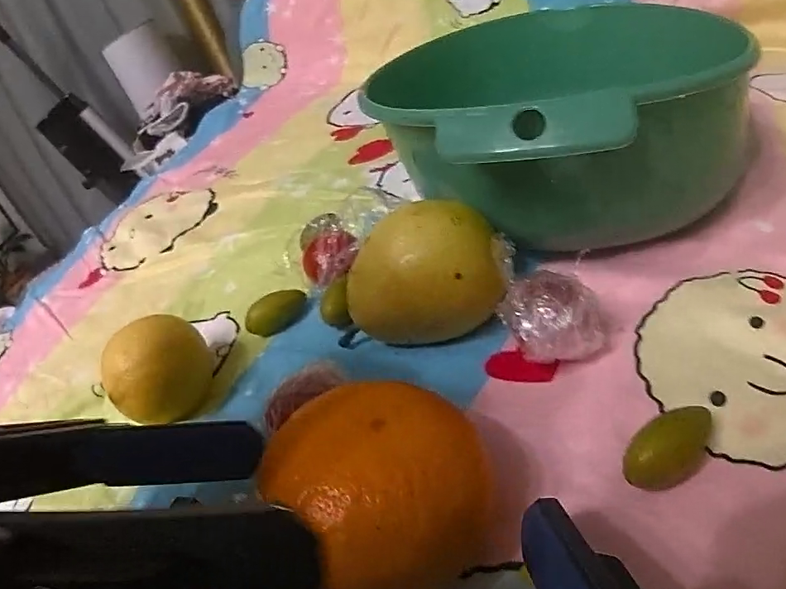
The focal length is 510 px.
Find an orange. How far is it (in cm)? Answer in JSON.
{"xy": [379, 466], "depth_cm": 11.7}
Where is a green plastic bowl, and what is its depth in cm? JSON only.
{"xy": [596, 126], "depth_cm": 13.6}
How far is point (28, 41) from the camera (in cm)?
120.2
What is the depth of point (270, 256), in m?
0.320
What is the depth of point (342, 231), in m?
0.254
